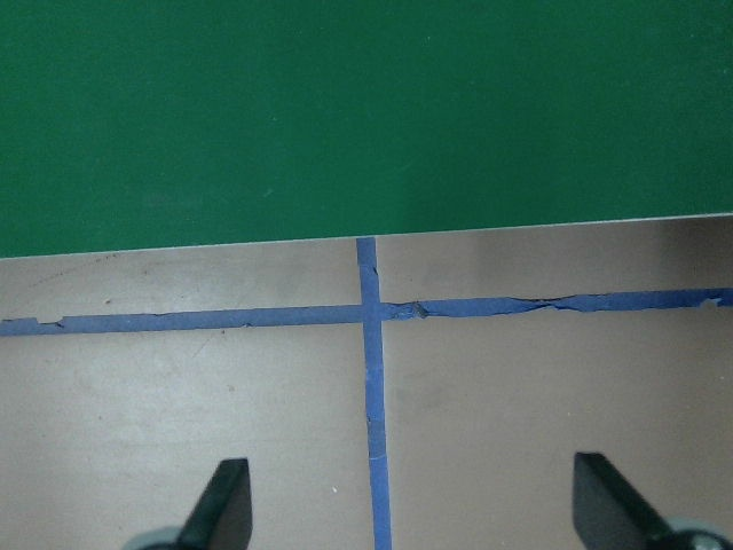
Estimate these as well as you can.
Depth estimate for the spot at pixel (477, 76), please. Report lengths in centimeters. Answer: 20.4cm.
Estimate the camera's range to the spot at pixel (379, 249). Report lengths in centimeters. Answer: 28.5cm.
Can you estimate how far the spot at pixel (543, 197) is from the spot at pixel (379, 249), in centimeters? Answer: 10.1cm.
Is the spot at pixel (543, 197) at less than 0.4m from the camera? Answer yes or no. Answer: Yes.
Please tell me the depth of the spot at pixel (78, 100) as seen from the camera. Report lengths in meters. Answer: 0.215m.
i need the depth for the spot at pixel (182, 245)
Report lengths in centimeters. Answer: 21.9cm.
